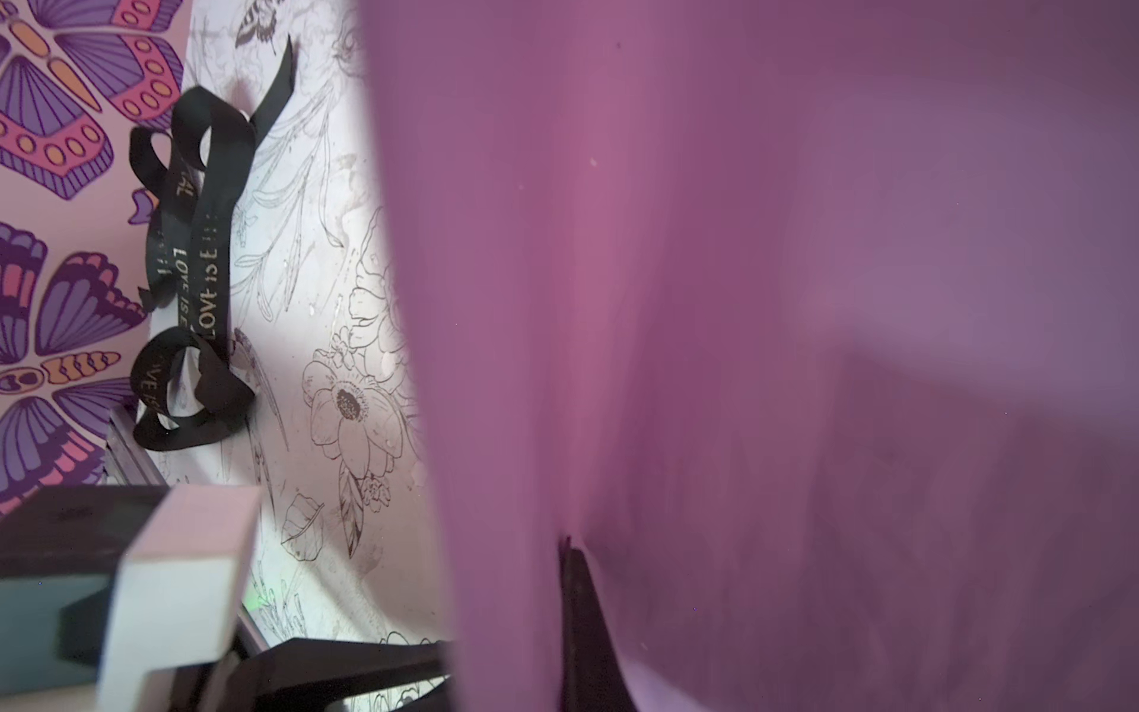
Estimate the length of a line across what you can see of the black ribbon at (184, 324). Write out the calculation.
Actual span: about 26.9 cm
Edge pixels: (168, 449), (214, 94)
Span in pixels = sqrt((214 - 168)^2 + (449 - 94)^2) = 358 px
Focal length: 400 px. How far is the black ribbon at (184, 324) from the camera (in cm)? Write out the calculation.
Depth = focal length * actual span / span in pixels = 400 * 26.9 / 358 = 30.1 cm
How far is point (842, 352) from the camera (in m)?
0.115
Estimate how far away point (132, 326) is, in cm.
44.2
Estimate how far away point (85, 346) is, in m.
0.418
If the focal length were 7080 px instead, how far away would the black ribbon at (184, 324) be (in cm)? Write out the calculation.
Depth = focal length * actual span / span in pixels = 7080 * 26.9 / 358 = 532.0 cm
